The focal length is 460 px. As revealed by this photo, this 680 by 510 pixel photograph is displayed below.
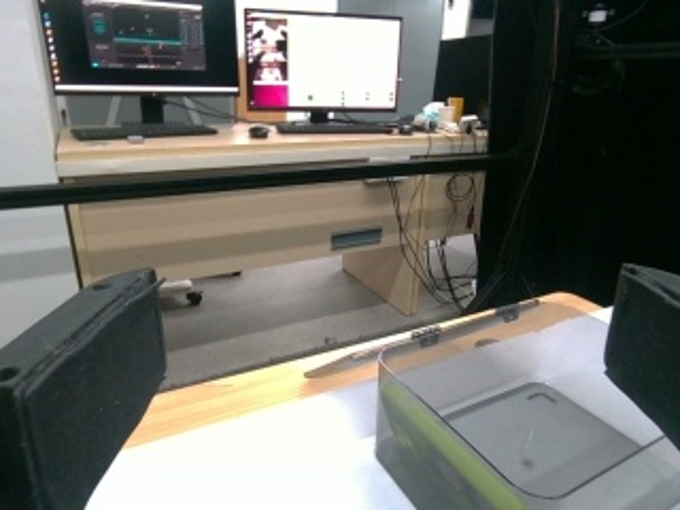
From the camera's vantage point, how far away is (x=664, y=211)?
4.391 feet

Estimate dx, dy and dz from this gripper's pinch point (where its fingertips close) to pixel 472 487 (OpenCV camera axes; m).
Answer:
(0.076, 0.141, 0.179)

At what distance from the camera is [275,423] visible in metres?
0.439

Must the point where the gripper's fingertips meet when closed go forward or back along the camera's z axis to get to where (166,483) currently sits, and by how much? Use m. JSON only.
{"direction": "forward", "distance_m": 0.256}

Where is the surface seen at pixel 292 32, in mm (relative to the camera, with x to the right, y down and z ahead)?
(-177, -819, 1692)

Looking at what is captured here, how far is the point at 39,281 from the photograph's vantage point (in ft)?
4.084

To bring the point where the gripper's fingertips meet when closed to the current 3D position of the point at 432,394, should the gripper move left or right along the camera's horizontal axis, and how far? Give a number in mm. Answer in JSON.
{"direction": "right", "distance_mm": 79}

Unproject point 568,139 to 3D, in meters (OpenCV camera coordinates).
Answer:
(0.737, -0.374, 1.487)

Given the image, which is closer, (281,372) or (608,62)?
(281,372)

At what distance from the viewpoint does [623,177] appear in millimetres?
1430

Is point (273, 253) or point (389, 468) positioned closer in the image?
point (389, 468)

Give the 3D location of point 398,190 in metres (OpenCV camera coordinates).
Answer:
(0.215, -0.240, 1.708)

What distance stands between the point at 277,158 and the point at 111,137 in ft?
1.664

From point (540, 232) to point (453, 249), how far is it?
982mm

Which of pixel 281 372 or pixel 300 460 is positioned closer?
pixel 300 460

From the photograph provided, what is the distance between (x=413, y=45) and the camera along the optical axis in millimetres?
4311

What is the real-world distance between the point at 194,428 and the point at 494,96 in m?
1.283

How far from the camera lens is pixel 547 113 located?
1399 millimetres

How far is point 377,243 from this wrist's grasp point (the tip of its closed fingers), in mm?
1664

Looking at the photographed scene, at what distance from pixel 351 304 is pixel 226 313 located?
0.546m

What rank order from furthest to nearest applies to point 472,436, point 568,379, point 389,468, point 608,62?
point 608,62
point 568,379
point 472,436
point 389,468

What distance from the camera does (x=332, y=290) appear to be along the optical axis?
219.8 centimetres

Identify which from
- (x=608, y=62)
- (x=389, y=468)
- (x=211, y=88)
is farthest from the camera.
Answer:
(x=211, y=88)

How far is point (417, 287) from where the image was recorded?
76.25 inches

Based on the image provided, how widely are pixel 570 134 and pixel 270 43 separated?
1.089m

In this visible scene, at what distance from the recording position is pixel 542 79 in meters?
1.374

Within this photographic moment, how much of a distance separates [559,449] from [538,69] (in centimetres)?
126.4
